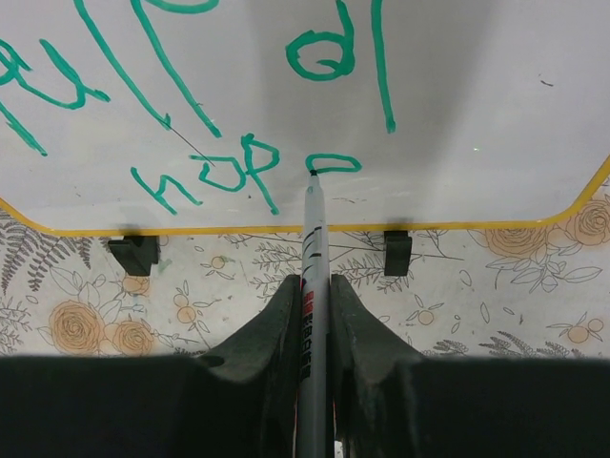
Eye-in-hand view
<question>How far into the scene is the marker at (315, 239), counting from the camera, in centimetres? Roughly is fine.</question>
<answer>Approx. 15 centimetres</answer>
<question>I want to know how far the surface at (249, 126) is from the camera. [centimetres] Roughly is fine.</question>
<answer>Approx. 16 centimetres</answer>
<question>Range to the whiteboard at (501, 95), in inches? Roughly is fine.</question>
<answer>Approx. 6 inches</answer>
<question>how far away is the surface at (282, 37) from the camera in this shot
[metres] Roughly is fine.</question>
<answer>Approx. 0.13 metres</answer>
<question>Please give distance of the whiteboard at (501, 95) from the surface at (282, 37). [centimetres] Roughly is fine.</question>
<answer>Approx. 8 centimetres</answer>
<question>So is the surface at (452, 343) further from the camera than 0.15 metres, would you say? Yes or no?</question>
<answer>Yes</answer>
